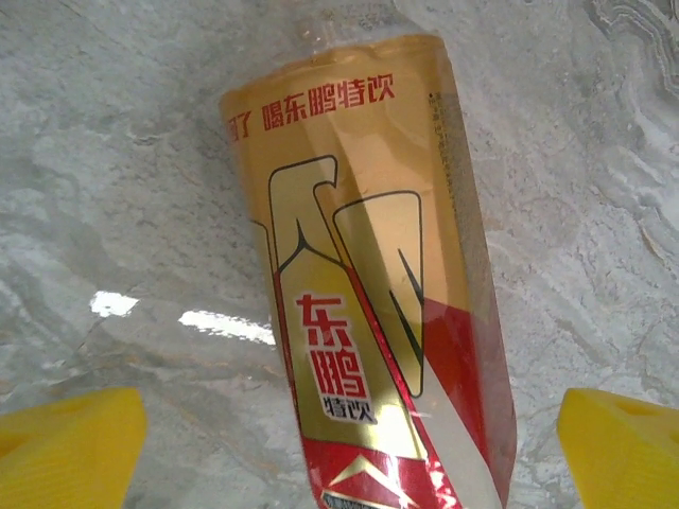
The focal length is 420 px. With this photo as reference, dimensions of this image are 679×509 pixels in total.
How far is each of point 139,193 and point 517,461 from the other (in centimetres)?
22.0

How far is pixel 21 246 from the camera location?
0.139 meters

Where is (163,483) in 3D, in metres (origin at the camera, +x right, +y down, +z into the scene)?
(-0.076, 0.096, 0.173)

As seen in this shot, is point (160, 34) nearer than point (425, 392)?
No

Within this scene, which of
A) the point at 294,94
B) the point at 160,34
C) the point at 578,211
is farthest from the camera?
the point at 578,211

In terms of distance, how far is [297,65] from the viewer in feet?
0.295

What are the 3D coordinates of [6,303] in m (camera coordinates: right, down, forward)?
(-0.117, 0.017, 0.142)

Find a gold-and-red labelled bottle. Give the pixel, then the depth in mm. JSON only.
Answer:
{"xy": [371, 309], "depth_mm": 99}

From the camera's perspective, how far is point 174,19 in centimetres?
13.3

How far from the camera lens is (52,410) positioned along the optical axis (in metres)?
0.079

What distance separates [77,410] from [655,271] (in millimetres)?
243

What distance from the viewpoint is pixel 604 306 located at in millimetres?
204

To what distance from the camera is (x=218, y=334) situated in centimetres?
16.2

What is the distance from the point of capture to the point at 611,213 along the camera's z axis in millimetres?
191

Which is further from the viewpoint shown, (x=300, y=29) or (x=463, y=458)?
(x=300, y=29)

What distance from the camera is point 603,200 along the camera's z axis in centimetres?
18.8

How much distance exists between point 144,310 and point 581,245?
0.190 meters

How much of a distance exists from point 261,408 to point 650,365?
205 mm
